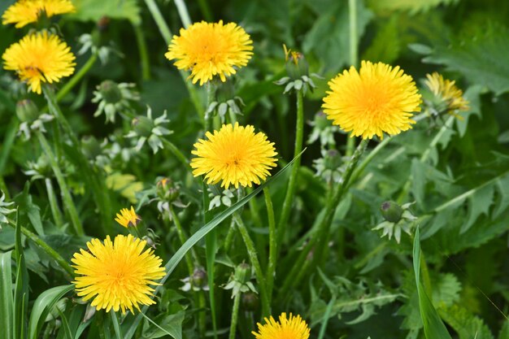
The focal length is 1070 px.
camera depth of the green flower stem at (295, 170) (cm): 46.4
